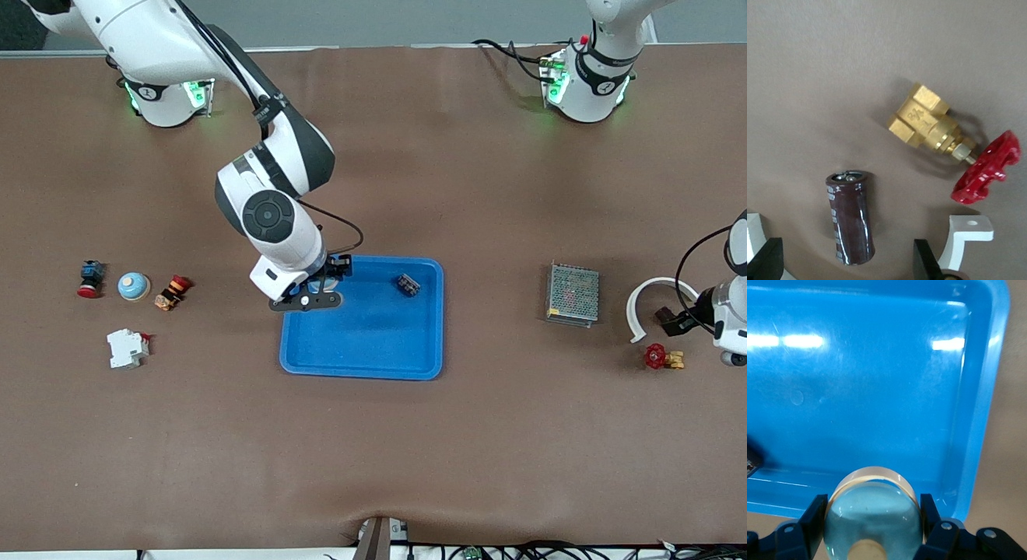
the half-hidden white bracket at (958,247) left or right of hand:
right
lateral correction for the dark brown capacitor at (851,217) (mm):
right 1
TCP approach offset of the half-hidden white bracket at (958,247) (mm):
18
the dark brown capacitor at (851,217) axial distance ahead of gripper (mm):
21
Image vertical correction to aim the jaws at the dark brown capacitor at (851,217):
up
